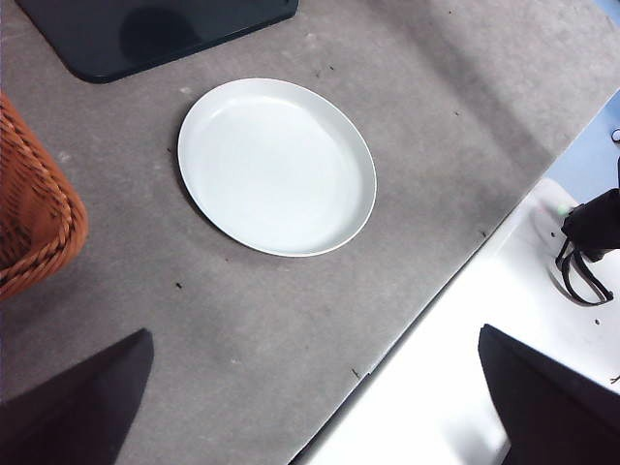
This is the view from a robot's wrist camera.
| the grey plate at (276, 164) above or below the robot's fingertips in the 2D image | Above. |
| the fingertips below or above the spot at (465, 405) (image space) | Above. |
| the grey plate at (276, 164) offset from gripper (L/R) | Left 4.0 cm. |
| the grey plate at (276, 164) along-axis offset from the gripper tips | 30.8 cm. |
